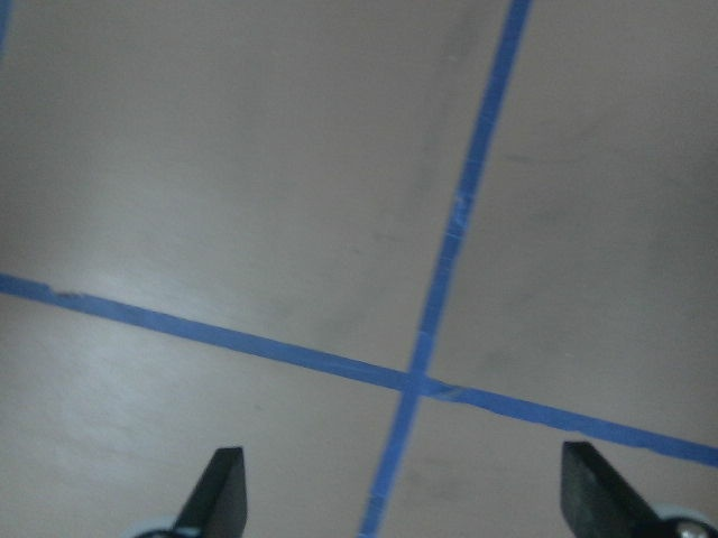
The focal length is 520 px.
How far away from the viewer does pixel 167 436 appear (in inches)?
10.94

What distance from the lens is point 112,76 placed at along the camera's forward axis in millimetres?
252

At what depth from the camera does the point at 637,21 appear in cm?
25.0

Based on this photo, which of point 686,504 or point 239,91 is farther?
point 686,504

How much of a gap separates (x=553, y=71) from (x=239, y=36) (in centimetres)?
15.2

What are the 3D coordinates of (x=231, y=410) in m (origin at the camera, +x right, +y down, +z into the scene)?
(-0.069, 0.075, 0.276)

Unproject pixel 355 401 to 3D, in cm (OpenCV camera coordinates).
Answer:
(-0.3, 7.0, 27.6)

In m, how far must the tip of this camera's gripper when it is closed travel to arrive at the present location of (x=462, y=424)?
0.13

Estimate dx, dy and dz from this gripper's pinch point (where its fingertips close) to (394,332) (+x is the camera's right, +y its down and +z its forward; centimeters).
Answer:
(0.5, -2.5, 11.0)

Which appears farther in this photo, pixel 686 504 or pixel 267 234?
pixel 686 504

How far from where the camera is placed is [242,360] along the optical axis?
0.27 metres

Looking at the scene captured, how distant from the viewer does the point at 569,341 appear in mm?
272

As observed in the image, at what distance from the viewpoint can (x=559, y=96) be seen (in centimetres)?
25.5

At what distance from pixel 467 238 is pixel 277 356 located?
0.379 ft

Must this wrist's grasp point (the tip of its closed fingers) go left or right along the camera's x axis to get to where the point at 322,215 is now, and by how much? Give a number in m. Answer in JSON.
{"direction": "left", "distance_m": 0.031}

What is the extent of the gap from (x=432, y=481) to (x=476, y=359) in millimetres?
72

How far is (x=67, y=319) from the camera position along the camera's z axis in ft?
0.88

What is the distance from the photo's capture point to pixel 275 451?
27.9cm

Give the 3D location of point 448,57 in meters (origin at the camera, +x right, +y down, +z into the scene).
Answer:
(0.042, -0.102, 0.252)

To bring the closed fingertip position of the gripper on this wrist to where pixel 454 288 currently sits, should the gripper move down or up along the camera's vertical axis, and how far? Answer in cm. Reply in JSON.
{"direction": "up", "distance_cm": 4.8}

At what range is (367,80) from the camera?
25.3 cm

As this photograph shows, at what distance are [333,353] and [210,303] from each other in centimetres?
6.9

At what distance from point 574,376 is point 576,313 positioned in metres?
0.03

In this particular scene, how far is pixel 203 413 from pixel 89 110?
16.3 cm
